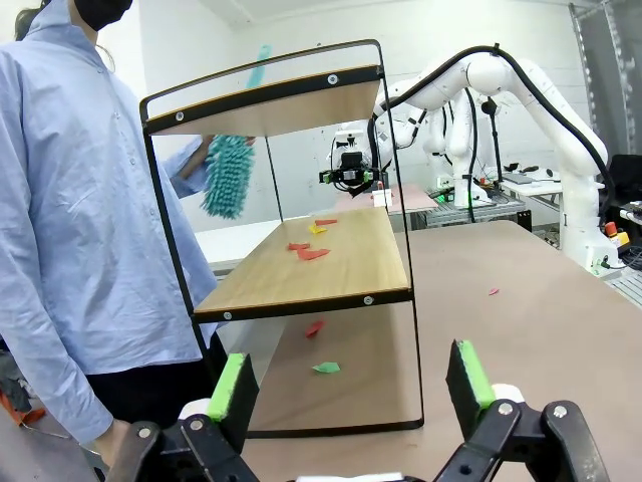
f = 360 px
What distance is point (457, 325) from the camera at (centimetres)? 51.8 centimetres
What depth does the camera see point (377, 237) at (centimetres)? 46.0 centimetres
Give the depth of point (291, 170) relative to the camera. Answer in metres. 3.612 metres
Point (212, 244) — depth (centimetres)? 139.4 centimetres
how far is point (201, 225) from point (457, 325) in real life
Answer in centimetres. 207.0 centimetres
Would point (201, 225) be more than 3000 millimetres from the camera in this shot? nope
